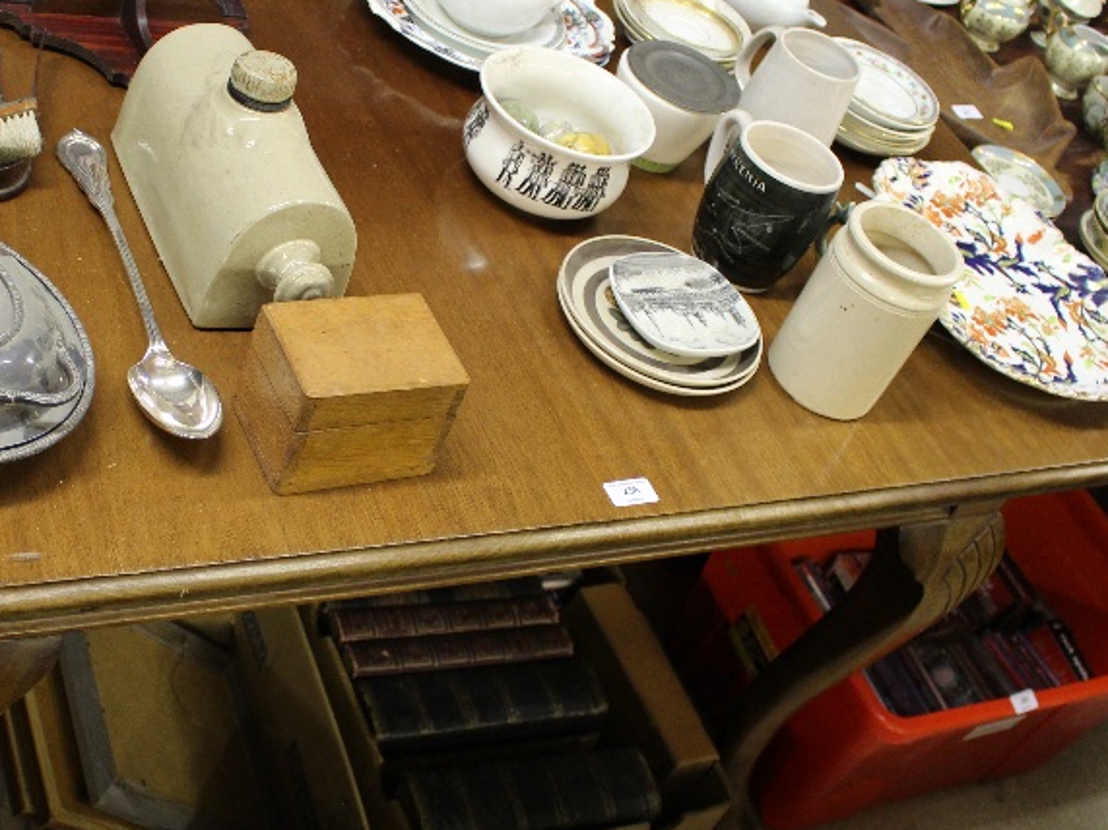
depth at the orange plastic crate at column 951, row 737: 185.9 centimetres
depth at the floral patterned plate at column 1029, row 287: 147.5 centimetres
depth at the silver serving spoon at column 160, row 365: 117.0 centimetres
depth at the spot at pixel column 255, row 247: 118.8 centimetres
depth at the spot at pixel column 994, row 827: 201.3 centimetres
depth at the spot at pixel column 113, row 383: 117.6 centimetres
